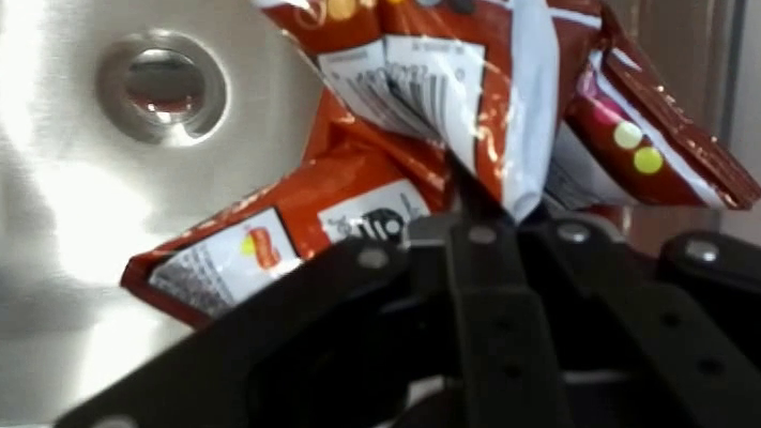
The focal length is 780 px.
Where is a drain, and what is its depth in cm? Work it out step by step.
Position in the image: (160, 79)
Edge pixels: (95, 88), (225, 88)
Span in pixels = 225 - 95 = 130 px
Real span ~ 6.8 cm
Distance from the camera = focal length * real span / span in pixels = 780 * 6.8 / 130 = 40.8 cm
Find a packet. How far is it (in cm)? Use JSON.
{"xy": [478, 61], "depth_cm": 14.2}
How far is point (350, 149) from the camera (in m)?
0.166
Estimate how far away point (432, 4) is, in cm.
14.4
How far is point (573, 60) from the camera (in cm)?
14.7
